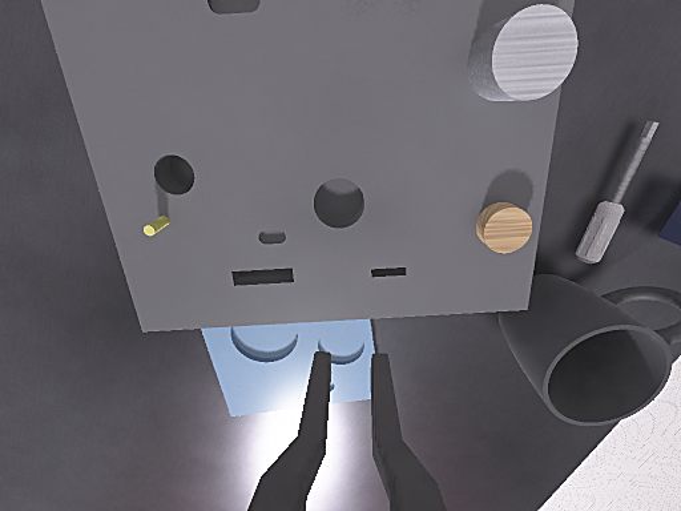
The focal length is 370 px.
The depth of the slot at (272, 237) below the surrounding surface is 0.3 centimeters.
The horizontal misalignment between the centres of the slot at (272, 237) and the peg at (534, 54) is 13.1 centimeters.
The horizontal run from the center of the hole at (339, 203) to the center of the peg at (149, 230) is 8.7 centimeters.
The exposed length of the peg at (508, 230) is 1.1 centimeters.
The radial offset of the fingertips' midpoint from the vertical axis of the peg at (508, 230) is 8.0 centimeters.
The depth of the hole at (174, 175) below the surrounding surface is 1.8 centimeters.
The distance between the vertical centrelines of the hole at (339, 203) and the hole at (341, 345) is 13.4 centimeters.
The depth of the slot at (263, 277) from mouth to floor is 1.1 centimeters.
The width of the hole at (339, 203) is 2.5 centimeters.
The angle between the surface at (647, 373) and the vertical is 0°.
